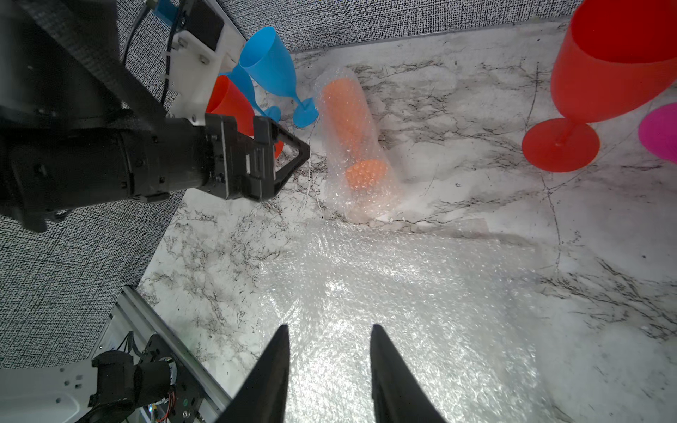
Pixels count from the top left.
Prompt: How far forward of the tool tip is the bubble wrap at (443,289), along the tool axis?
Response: Roughly 173 millimeters.

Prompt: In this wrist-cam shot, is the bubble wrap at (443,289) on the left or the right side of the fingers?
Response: Right.

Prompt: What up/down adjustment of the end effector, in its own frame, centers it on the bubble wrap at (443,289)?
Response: Down by 146 millimeters.

